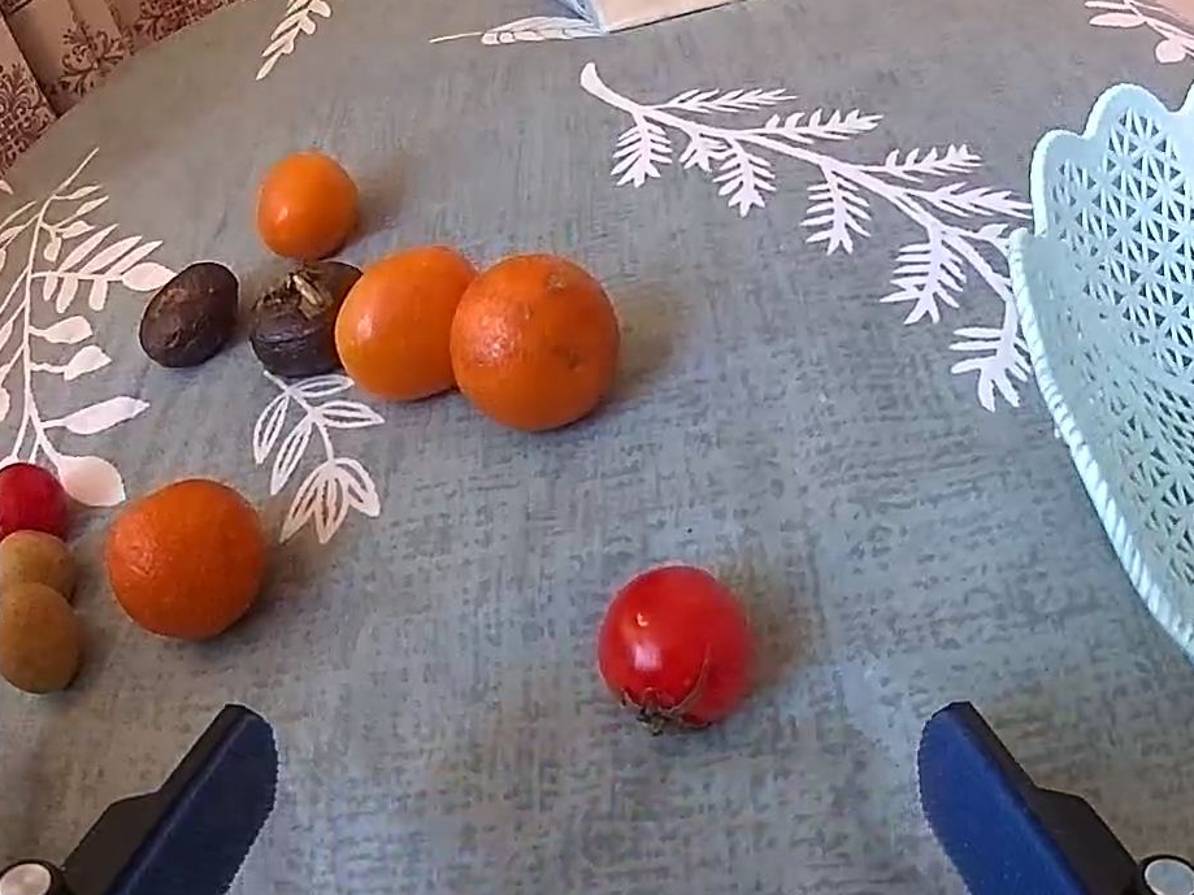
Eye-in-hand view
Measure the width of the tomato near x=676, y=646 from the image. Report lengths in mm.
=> Approx. 26 mm
